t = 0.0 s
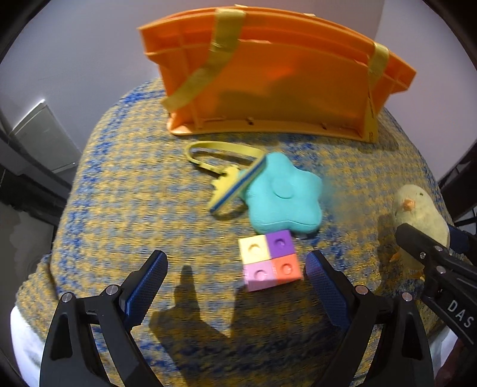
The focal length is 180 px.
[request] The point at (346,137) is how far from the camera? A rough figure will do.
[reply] 198 millimetres
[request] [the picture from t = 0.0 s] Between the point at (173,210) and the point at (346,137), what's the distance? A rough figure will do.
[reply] 225 millimetres
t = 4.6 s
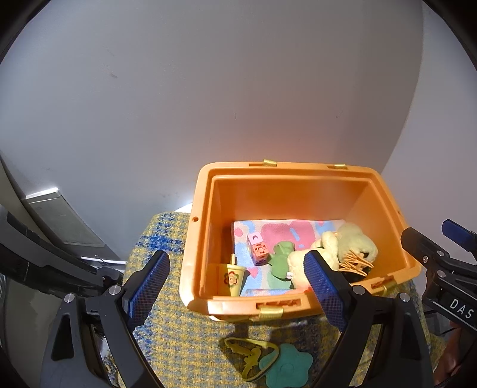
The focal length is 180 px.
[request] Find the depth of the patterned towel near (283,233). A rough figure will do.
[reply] 309 millimetres
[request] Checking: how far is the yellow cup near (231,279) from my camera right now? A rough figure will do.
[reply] 237 millimetres
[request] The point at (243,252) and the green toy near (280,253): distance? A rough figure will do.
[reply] 63 millimetres
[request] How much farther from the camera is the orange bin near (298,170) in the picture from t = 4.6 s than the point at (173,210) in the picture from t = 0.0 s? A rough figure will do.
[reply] 87 millimetres
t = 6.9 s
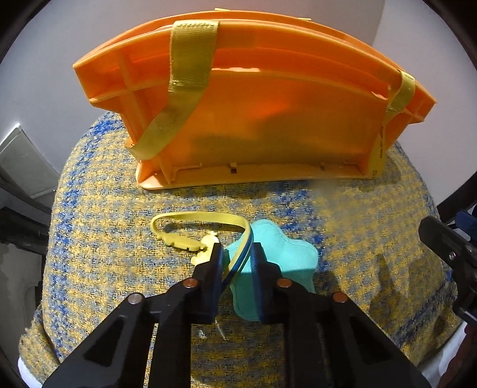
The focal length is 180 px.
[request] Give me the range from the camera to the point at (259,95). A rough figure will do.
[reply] 107 millimetres
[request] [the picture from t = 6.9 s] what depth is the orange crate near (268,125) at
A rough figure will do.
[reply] 132 millimetres
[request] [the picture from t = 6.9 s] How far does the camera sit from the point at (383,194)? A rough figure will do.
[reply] 174 millimetres
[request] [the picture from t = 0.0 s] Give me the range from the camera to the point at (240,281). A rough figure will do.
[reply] 134 millimetres
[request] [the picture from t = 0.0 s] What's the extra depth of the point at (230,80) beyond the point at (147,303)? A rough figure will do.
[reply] 76 millimetres
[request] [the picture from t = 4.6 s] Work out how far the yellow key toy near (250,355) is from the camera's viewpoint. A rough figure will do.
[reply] 192 millimetres
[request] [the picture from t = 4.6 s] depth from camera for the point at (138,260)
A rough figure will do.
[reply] 298 millimetres
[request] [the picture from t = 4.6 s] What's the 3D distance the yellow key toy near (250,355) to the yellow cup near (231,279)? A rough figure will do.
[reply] 126 millimetres
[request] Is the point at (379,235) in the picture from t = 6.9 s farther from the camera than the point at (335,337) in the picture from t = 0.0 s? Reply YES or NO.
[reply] YES
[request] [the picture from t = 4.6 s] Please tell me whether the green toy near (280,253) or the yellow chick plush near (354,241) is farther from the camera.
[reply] The green toy
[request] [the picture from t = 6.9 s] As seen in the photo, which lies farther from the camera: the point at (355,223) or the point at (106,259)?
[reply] The point at (355,223)
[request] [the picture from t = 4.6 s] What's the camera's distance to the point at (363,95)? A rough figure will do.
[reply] 227 millimetres
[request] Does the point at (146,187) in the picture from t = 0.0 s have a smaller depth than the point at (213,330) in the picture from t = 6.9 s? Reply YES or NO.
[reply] NO
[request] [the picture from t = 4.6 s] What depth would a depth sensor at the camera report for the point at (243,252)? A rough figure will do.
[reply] 291 millimetres
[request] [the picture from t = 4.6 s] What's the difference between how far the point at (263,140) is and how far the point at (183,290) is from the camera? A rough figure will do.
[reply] 166 millimetres
